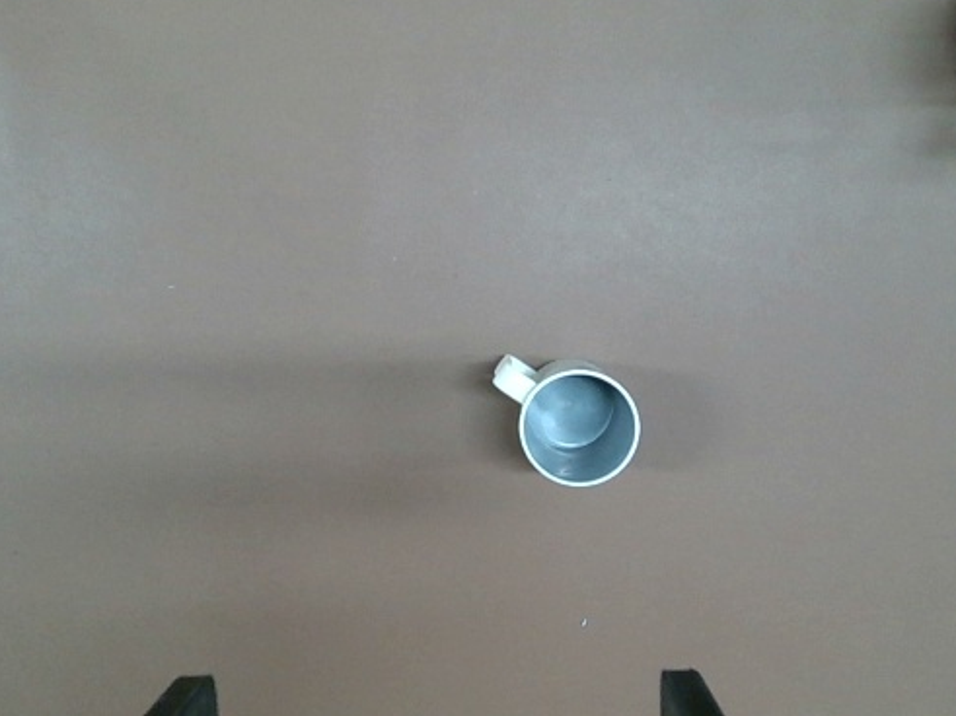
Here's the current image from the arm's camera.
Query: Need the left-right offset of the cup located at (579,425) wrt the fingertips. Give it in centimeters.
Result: right 8.5 cm
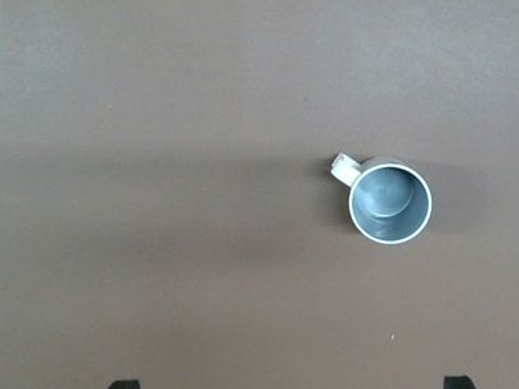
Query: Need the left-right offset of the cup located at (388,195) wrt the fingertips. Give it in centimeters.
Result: right 8.4 cm
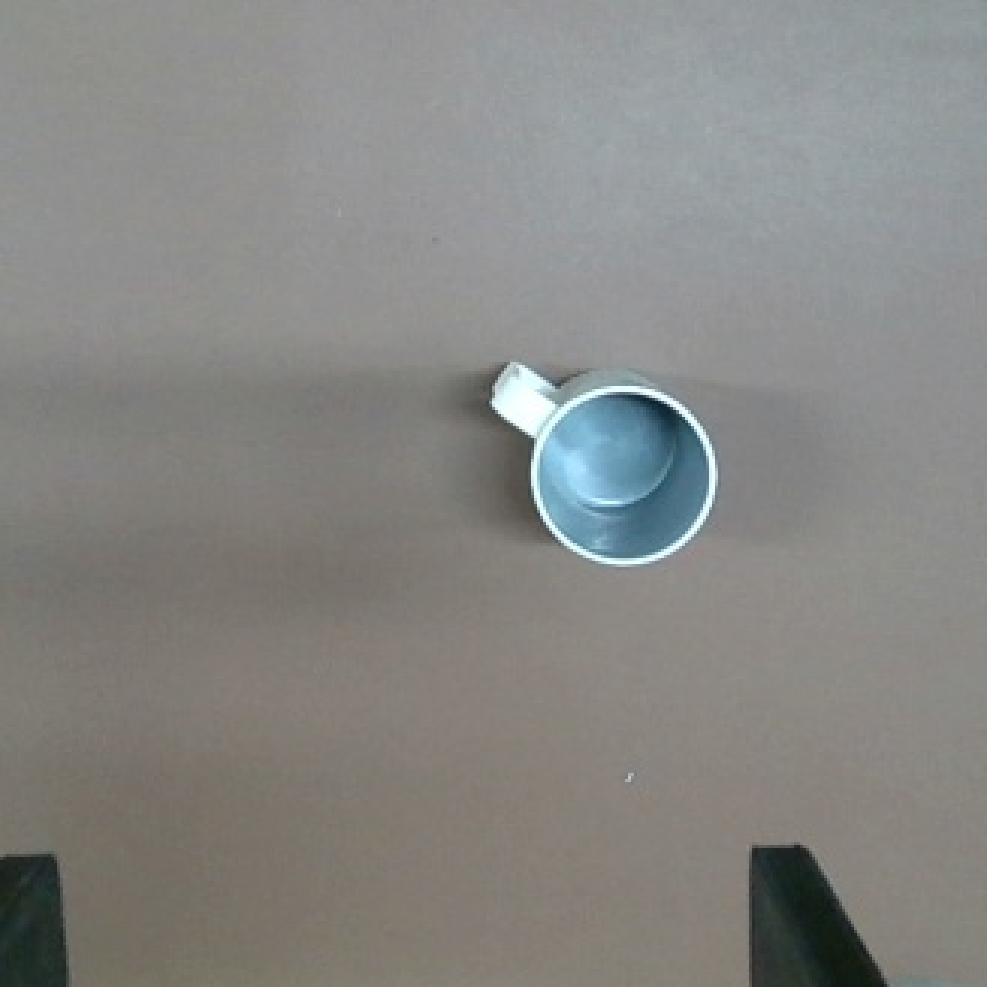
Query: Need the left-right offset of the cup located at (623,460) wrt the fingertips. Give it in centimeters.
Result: right 8.5 cm
